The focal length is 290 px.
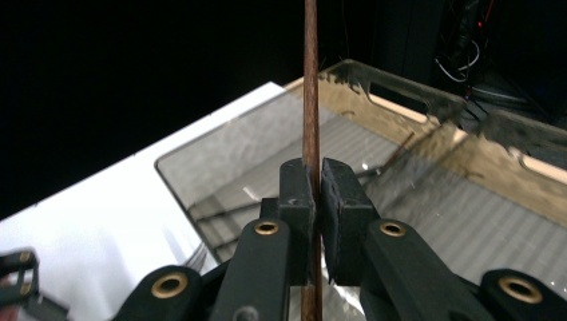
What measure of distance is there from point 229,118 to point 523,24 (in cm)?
146.1

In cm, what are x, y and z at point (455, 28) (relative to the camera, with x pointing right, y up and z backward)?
(79.0, 60.6, -132.6)

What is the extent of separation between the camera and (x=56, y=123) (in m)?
0.758

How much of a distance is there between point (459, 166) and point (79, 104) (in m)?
0.881

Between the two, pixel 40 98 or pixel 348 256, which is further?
pixel 40 98

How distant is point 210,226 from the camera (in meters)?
0.295

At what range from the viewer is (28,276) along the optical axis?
205 millimetres

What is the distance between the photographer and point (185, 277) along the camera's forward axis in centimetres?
5.9

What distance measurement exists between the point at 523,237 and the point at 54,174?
40.00 inches

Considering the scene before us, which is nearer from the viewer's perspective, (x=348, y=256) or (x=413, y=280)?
(x=413, y=280)

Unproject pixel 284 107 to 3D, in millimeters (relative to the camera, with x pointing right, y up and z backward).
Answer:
(1, 61, -338)

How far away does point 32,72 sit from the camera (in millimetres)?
685

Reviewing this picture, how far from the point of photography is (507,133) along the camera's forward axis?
0.837 feet

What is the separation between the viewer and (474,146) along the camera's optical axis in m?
0.277

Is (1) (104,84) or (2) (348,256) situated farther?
(1) (104,84)

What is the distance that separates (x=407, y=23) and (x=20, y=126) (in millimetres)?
1303

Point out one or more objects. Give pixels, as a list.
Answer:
- thin brown chopstick (310,80)

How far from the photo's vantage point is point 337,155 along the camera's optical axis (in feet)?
1.137
